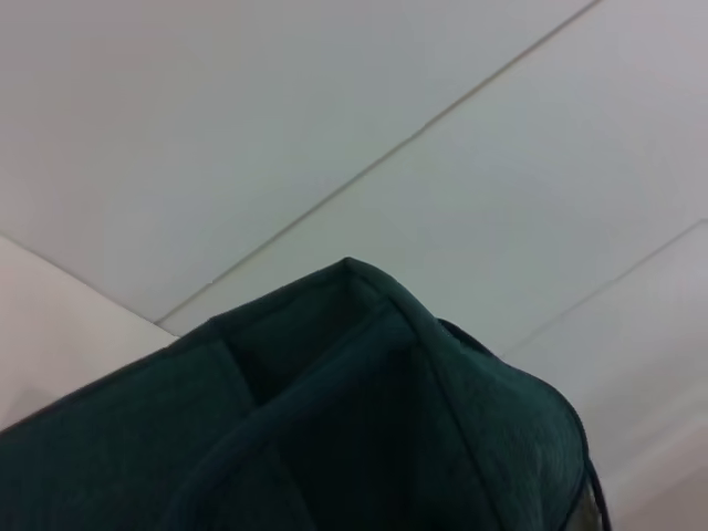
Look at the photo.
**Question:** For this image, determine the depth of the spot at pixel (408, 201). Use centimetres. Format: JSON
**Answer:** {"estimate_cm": 52.3}

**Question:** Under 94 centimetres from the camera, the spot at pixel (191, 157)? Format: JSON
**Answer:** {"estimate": true}

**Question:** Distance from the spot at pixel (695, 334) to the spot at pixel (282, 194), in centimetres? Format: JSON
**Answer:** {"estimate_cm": 73.5}

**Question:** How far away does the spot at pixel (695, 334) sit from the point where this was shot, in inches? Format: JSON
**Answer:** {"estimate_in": 37.6}

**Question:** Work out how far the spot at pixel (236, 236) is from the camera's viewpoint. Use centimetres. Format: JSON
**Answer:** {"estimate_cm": 48.1}

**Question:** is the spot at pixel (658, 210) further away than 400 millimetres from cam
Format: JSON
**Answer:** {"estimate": true}

